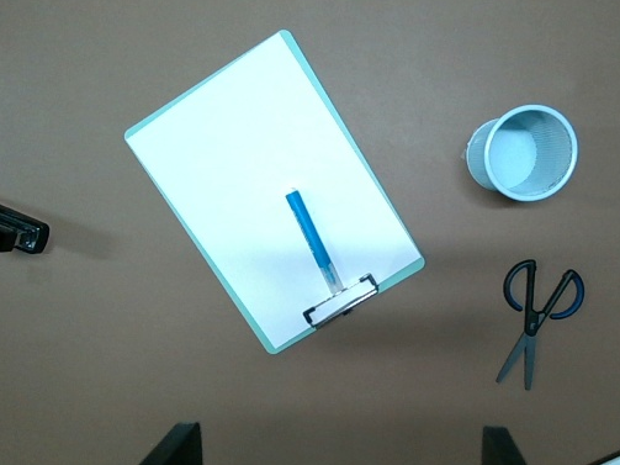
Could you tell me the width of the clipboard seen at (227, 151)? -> 22.2cm
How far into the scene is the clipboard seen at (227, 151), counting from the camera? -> 54.3cm
